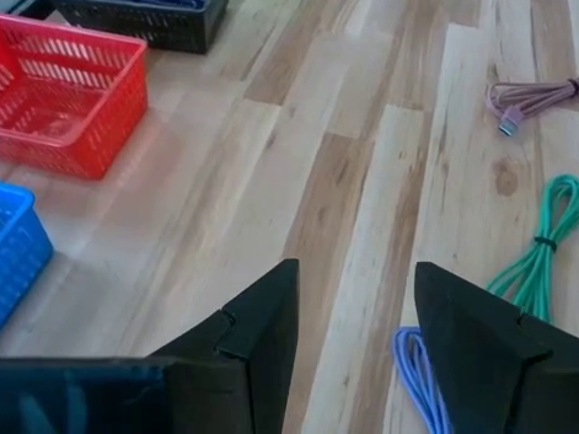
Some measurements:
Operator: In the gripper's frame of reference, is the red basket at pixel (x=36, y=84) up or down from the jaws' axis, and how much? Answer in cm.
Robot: Up by 4.6 cm
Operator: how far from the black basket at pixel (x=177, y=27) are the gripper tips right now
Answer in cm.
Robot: 34.7 cm
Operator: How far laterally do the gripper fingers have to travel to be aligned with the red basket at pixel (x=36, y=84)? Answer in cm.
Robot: Left by 26.7 cm
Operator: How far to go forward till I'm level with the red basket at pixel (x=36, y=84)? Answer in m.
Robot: 0.275 m
